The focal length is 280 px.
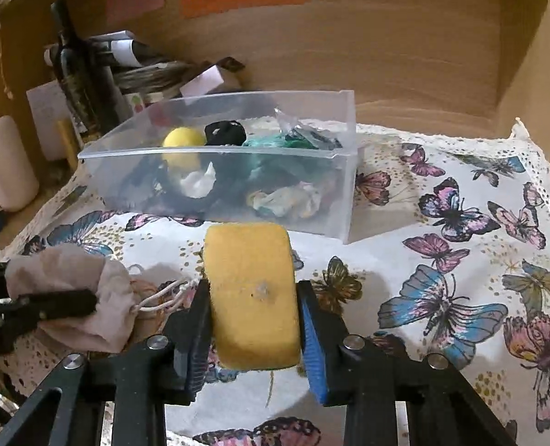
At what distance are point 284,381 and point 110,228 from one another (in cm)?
21.7

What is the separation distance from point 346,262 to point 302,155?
80mm

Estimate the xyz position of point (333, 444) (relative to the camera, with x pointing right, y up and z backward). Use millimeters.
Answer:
(28, -96, -93)

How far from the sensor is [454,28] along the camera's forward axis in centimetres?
28.1

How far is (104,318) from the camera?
14.3 centimetres

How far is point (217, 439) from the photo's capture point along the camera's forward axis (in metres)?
0.099

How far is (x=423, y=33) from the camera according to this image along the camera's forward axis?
306 millimetres

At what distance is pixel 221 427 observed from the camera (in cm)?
10.8

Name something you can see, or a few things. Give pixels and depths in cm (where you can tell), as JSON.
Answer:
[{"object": "yellow ball", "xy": [182, 141]}, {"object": "butterfly cloth", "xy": [467, 265], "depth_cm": 16.4}, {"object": "wooden wall", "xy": [352, 31], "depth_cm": 34.0}, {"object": "pale mug", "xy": [3, 169]}, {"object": "yellow sponge", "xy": [251, 293], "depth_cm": 10.2}]

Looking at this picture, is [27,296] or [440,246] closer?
[27,296]

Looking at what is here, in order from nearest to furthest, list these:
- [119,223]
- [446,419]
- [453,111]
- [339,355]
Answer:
1. [446,419]
2. [339,355]
3. [119,223]
4. [453,111]

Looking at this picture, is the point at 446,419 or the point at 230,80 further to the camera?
the point at 230,80

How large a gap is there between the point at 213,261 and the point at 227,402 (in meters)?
0.075

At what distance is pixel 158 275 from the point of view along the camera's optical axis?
0.196 m

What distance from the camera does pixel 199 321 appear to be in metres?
0.088

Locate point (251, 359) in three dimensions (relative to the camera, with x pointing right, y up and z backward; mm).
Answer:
(-8, -49, -94)

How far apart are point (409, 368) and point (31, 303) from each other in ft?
0.606

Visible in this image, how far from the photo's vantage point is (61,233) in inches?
9.47
